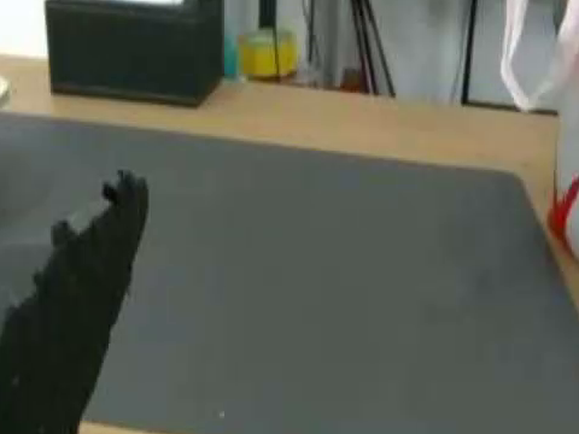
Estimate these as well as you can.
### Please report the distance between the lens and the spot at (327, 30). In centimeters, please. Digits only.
257.1

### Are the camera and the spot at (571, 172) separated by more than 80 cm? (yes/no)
no

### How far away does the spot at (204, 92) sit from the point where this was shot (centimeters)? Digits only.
79.5

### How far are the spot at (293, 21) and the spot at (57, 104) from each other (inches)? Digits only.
49.1

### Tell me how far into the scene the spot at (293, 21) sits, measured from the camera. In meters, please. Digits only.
1.899

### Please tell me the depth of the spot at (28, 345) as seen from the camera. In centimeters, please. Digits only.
8.3

